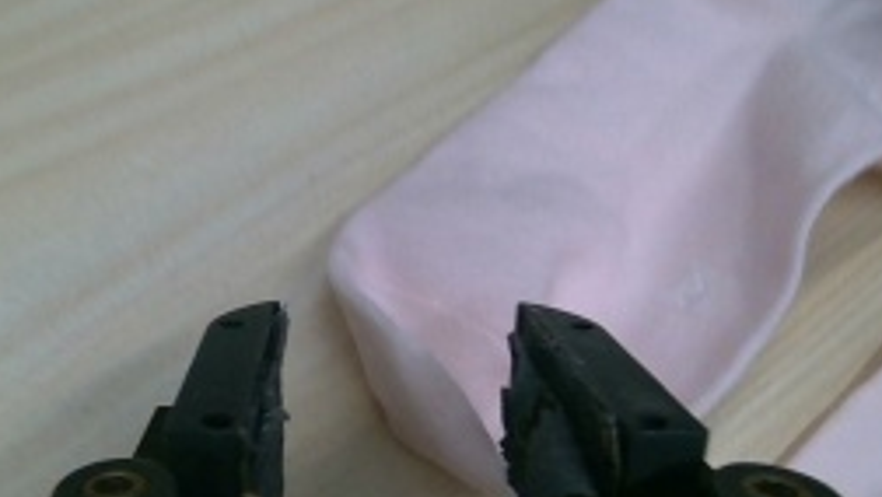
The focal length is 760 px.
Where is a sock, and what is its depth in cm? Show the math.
Location: (761, 75)
Opposite edges: (558, 44), (773, 324)
Span in pixels = √((773 − 558)² + (324 − 44)²) = 353 px
Real span ≈ 7.5 cm
Distance = focal length × real span ÷ span in pixels = 760 × 7.5 ÷ 353 = 16.1 cm
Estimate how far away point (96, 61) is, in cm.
15.3
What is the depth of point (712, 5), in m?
0.175
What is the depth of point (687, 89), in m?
0.167
